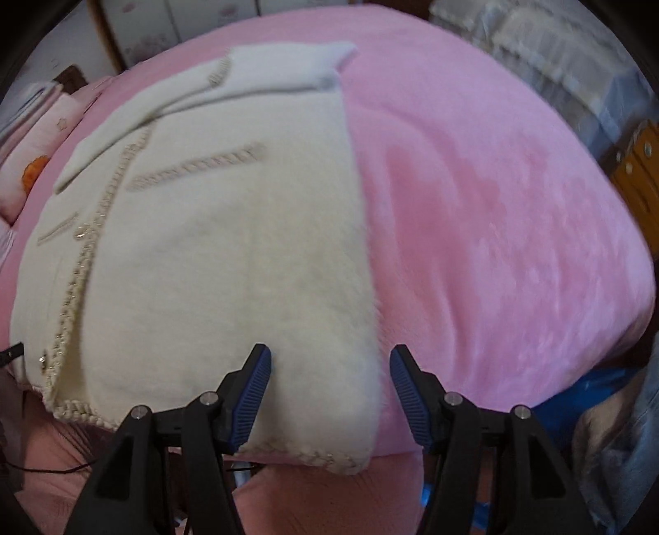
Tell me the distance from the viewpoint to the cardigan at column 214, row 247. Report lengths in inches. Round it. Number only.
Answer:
5
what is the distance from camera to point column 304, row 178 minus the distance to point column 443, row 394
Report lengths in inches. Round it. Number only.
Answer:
3
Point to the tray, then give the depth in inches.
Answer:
Not in view
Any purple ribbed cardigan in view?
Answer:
No
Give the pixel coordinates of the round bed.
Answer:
column 494, row 205
